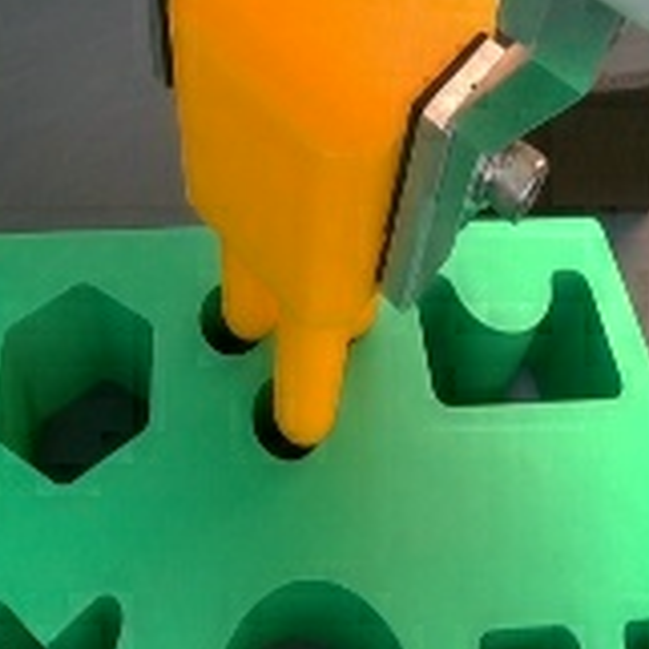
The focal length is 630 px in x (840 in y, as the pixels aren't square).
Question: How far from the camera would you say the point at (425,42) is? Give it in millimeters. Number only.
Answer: 120

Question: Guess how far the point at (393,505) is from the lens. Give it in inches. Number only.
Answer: 7

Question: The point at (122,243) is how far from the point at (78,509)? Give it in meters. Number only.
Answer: 0.07

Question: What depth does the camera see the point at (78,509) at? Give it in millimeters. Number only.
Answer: 173

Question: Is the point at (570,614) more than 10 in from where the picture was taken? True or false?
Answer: False

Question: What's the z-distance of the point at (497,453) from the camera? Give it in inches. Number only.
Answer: 8

